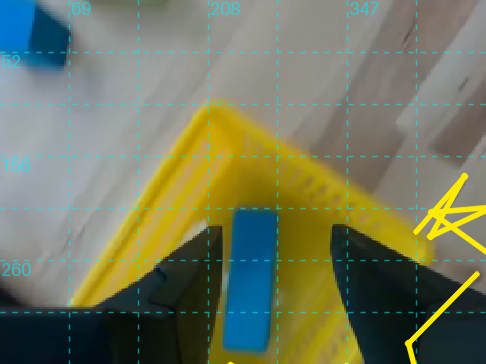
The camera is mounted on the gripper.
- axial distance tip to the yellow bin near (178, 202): 2.5 inches
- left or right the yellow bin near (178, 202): left
